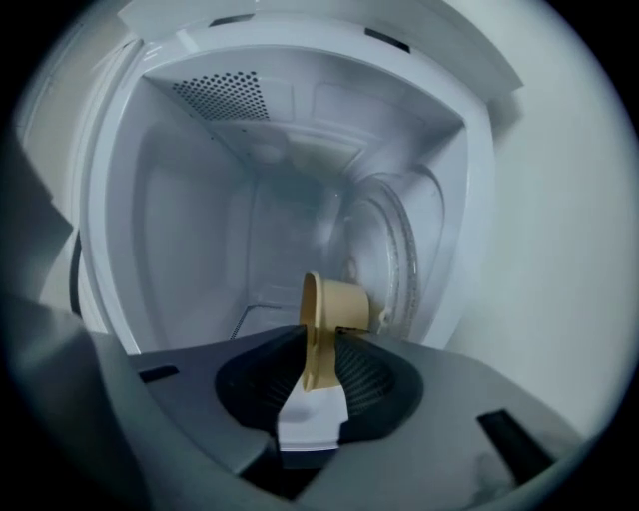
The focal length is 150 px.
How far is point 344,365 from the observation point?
0.085 meters

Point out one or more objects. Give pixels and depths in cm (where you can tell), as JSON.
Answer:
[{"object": "glass turntable", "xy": [399, 262]}, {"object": "container", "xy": [331, 318], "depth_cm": 10.8}]

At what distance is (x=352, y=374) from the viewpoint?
76 millimetres

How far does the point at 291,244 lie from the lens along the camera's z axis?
1.172 feet
